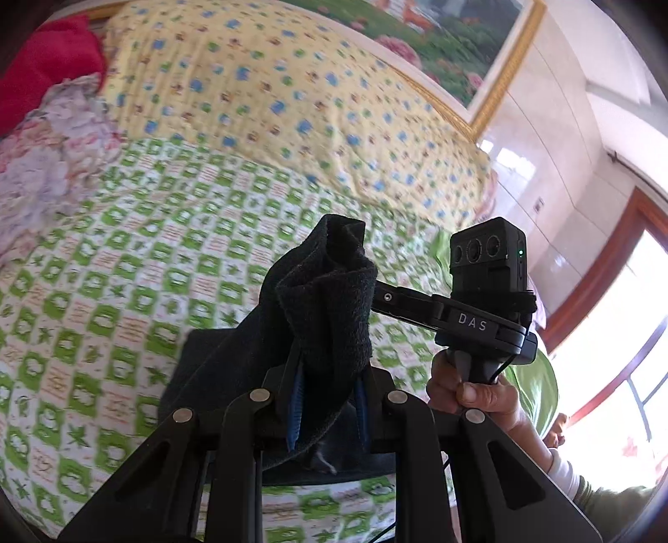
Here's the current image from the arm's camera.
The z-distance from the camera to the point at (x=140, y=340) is 22.5 cm.
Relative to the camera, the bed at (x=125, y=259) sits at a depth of 27.8 cm.
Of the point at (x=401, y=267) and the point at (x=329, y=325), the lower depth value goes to the point at (x=329, y=325).
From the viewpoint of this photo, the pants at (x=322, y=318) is 9.5 cm away.
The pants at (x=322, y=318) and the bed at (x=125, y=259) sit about 33.9 cm from each other.
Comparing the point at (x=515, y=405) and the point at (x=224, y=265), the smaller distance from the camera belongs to the point at (x=515, y=405).
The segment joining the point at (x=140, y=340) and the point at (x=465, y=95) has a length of 118.0 cm.
